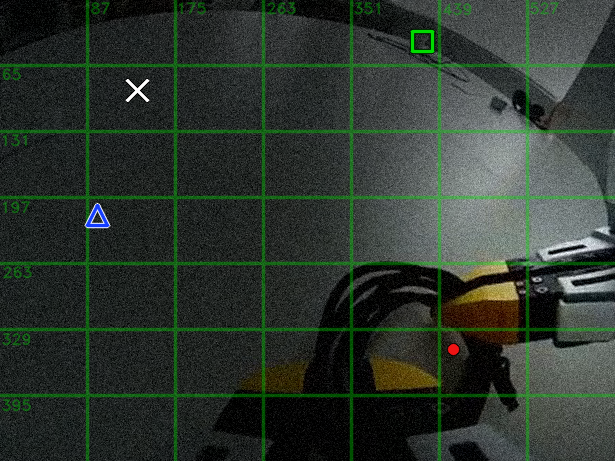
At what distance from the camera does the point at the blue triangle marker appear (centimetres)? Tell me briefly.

Maybe 15.4 centimeters.

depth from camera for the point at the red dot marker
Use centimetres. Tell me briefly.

Approximately 15.3 centimeters.

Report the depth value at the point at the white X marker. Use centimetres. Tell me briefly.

About 26.4 centimeters from the camera.

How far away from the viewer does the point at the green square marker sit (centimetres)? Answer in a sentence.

I'd estimate 104.7 centimeters.

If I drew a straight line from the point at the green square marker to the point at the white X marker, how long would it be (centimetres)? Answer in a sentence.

I get 125.5 centimeters.

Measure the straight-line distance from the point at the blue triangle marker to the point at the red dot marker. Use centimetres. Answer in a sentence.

It's about 23.8 centimeters.

